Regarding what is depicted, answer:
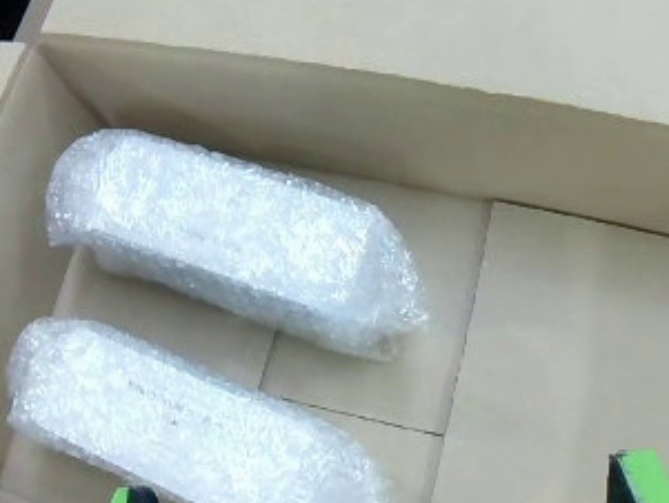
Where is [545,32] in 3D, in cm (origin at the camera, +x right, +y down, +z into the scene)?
(8.8, -9.2, 32.2)

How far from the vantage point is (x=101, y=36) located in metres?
0.348

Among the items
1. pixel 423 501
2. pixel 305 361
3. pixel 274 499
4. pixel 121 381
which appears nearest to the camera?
pixel 274 499

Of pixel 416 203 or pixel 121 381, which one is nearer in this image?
pixel 121 381

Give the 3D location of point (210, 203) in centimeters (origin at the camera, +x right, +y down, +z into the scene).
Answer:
(-5.3, -2.1, 34.3)

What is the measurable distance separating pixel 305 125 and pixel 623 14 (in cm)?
15.7

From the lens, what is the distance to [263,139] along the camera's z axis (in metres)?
0.408

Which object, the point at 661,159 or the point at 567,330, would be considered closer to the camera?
the point at 661,159

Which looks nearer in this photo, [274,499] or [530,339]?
[274,499]

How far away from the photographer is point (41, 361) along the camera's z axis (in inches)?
12.83

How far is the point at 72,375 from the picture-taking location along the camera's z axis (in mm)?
322

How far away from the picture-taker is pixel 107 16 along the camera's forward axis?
35.1 cm

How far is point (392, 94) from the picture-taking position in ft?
1.107

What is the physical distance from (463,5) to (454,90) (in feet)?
0.128

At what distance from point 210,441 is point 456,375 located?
0.131 m

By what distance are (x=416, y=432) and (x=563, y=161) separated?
0.145m

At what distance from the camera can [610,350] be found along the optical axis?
1.235 ft

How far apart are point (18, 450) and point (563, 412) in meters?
0.279

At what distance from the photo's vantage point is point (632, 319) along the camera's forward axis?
0.381 meters

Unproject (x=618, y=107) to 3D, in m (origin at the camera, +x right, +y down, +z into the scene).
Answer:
(0.115, -0.058, 0.309)

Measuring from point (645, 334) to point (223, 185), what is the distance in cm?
21.6

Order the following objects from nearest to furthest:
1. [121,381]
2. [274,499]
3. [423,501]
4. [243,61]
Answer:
[274,499], [121,381], [243,61], [423,501]

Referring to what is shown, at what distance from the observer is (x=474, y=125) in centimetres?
34.5
